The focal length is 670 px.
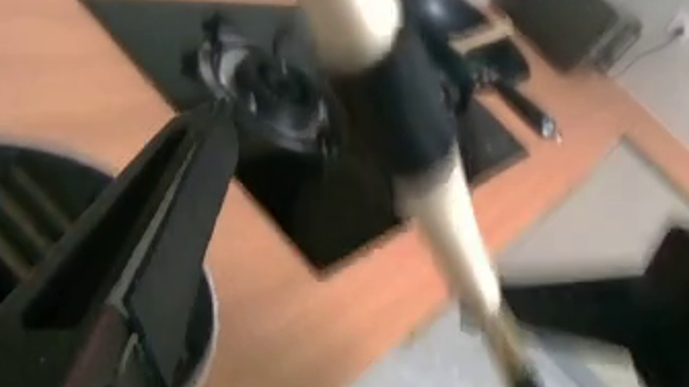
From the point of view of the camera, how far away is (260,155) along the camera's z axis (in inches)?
28.72

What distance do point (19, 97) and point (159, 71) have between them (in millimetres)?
168

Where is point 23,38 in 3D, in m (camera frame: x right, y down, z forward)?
(-0.290, -0.143, 0.646)

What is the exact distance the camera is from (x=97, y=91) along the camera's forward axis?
656mm

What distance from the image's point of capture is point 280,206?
2.311ft

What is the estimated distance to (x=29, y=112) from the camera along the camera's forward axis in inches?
23.07

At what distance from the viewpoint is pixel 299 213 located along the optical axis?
712mm

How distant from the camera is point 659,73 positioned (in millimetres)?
1651

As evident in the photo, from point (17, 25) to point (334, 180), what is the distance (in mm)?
348

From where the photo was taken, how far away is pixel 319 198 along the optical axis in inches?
29.82

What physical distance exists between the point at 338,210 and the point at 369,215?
0.043 m

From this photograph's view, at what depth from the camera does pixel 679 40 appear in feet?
5.281

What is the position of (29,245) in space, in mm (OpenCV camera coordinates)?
(-115, 19, 267)

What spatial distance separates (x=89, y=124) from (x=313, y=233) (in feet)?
0.772

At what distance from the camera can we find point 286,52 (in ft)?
2.931

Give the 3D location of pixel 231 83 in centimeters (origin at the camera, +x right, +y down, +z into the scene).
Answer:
(-12.6, -12.6, 78.2)
